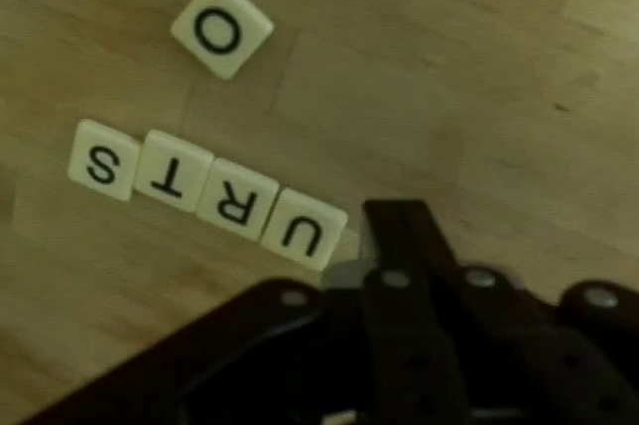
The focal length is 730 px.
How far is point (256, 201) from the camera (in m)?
0.195
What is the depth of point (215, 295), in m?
0.215
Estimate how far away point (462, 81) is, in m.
0.167
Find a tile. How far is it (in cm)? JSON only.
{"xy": [220, 27], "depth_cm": 17.1}
